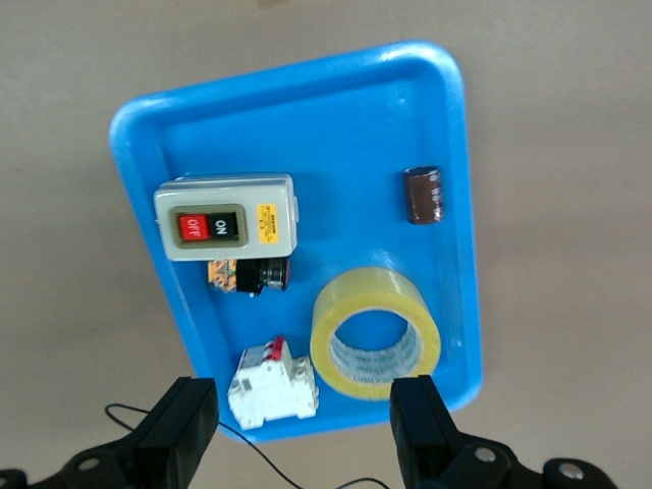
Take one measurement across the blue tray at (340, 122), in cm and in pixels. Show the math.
Real size ≈ 26.3 cm
Opposite edges: (147, 246), (471, 222)
Apparent size = √((471 − 147)² + (246 − 222)²) = 325 px
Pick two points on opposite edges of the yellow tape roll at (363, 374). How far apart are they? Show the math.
Real size ≈ 10.8 cm
Opposite edges: (313, 364), (424, 302)
Apparent size = √((424 − 313)² + (364 − 302)²) = 127 px
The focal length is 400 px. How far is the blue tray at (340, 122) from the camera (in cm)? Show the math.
Distance = focal length × real size / apparent size = 400 × 26.3 / 325 = 32.4 cm
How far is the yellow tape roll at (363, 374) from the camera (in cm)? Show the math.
Distance = focal length × real size / apparent size = 400 × 10.8 / 127 = 34.0 cm
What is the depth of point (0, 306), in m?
0.37
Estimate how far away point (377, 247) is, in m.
0.35
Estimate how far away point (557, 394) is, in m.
0.42
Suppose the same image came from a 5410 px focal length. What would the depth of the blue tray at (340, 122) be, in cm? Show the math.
Distance = focal length × real size / apparent size = 5410 × 26.3 / 325 = 437.8 cm
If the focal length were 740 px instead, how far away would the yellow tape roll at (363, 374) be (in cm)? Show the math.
Distance = focal length × real size / apparent size = 740 × 10.8 / 127 = 62.9 cm
